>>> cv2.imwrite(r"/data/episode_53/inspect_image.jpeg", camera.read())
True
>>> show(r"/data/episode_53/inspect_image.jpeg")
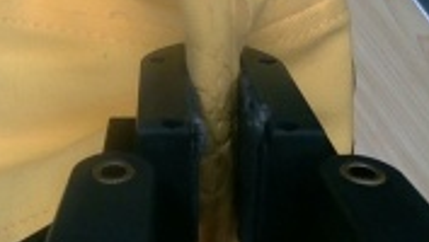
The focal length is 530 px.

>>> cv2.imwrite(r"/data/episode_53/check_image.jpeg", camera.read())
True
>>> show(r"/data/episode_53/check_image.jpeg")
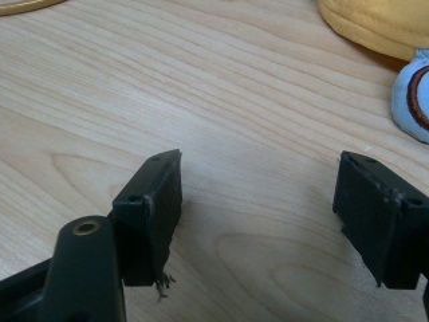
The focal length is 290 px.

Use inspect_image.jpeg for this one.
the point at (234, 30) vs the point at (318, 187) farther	the point at (234, 30)
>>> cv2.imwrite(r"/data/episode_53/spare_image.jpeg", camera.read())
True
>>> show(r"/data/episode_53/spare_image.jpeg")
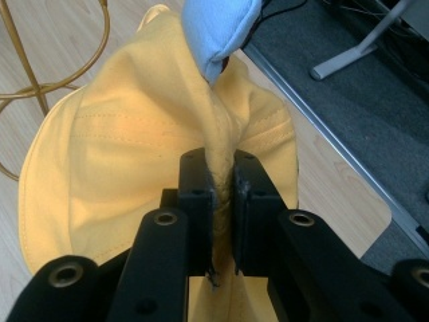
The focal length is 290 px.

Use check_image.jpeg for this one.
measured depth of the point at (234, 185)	4.4 inches
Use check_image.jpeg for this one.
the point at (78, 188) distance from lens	4.5 inches
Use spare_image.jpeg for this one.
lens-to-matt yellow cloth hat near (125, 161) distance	5.2 inches
